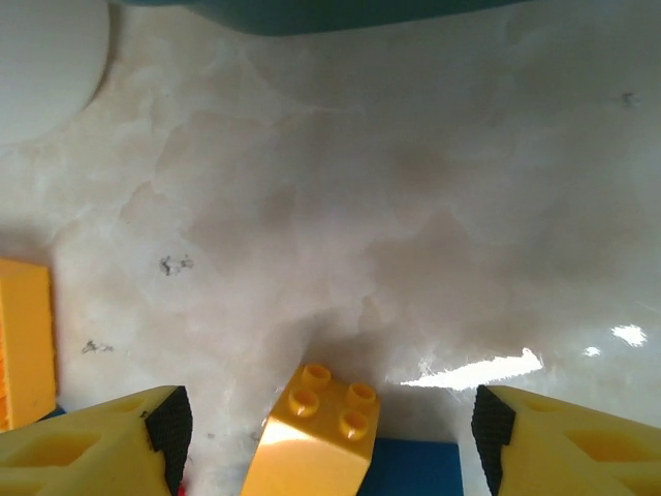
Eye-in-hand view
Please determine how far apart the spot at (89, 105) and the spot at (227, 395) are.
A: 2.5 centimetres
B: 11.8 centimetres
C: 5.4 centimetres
B
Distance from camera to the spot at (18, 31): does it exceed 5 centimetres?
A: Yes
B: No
A
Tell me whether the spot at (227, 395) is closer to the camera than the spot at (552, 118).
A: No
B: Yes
A
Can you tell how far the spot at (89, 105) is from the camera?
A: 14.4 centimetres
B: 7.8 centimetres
A
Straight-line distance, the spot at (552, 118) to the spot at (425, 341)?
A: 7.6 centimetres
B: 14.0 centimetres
A
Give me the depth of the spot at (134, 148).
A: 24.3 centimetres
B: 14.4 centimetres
B
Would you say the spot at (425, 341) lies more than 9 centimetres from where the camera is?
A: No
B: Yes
B
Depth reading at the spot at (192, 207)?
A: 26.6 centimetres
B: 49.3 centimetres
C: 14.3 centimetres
C
